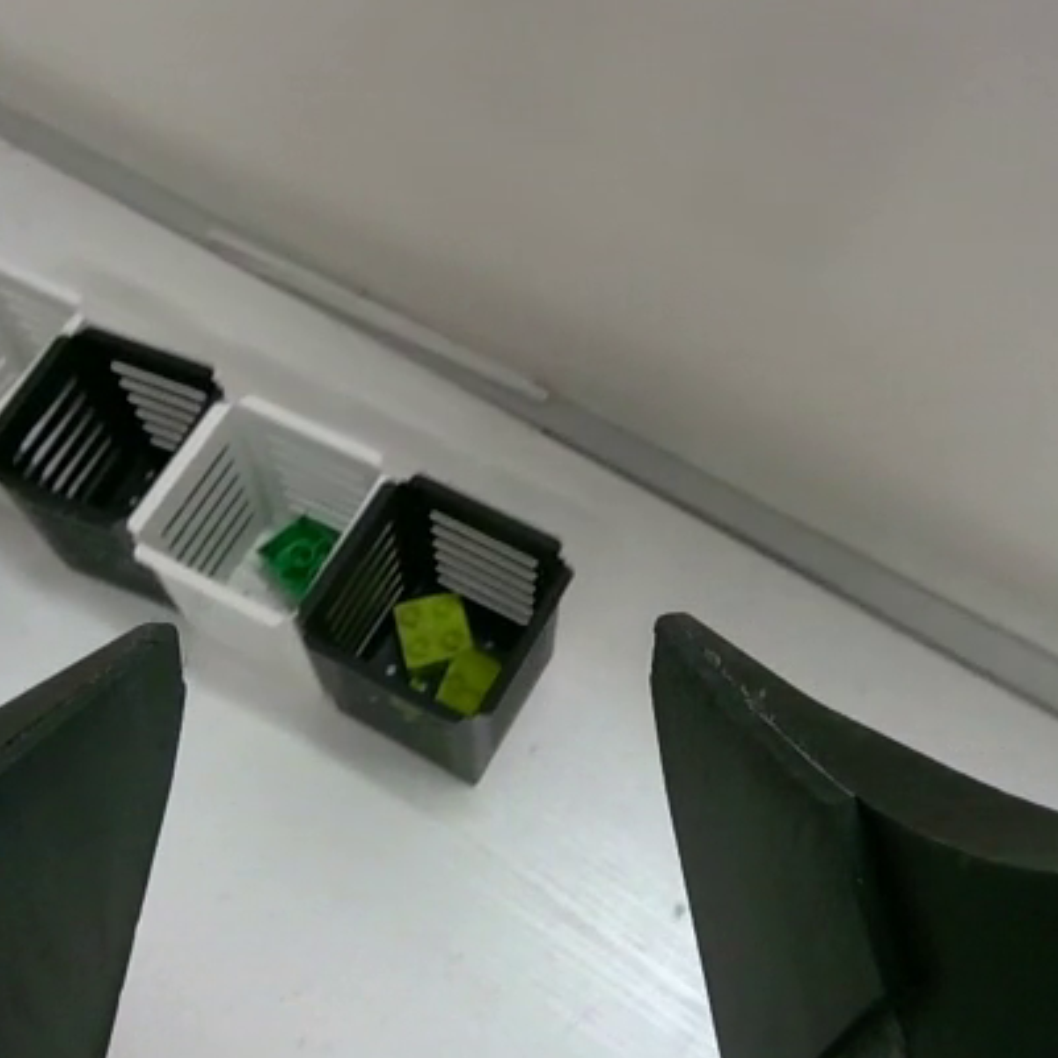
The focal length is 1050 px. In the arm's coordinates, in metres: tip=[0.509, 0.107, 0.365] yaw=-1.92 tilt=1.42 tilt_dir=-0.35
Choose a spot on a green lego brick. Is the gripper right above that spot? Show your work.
Green lego brick: at (434, 629)
Where the gripper would land: (453, 968)
Offset right in the image: about -0.007 m
Offset up in the image: about 0.142 m
Image right, in the arm's axes = (cos(yaw), sin(yaw)) = (cos(-1.92), sin(-1.92)) = (-0.342, -0.940)
Image up, in the arm's axes = (-sin(yaw), cos(yaw)) = (0.940, -0.342)
Move = offset right * image right + offset up * image up = -0.007 * (-0.342, -0.940) + 0.142 * (0.940, -0.342) = (0.136, -0.042) m
Target = tip + move = (0.509, 0.107) + (0.136, -0.042) = (0.645, 0.065) m
Length of the move = sqrt(0.136^2 + (-0.042)^2) = 0.142 m
Lined up (within 0.02 m)? 0.142 >= 0.02, so no
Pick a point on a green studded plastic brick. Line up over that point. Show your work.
Green studded plastic brick: at (299, 550)
Where the gripper would land: (453, 968)
Offset right in the image: about -0.073 m
Offset up in the image: about 0.186 m
Image right, in the arm's axes = (cos(yaw), sin(yaw)) = (cos(-1.92), sin(-1.92)) = (-0.342, -0.940)
Image up, in the arm's axes = (-sin(yaw), cos(yaw)) = (0.940, -0.342)
Move = offset right * image right + offset up * image up = -0.073 * (-0.342, -0.940) + 0.186 * (0.940, -0.342) = (0.200, 0.005) m
Target = tip + move = (0.509, 0.107) + (0.200, 0.005) = (0.709, 0.112) m
Length of the move = sqrt(0.200^2 + 0.005^2) = 0.200 m
Already lined up (within 0.02 m)? 0.200 >= 0.02, so no
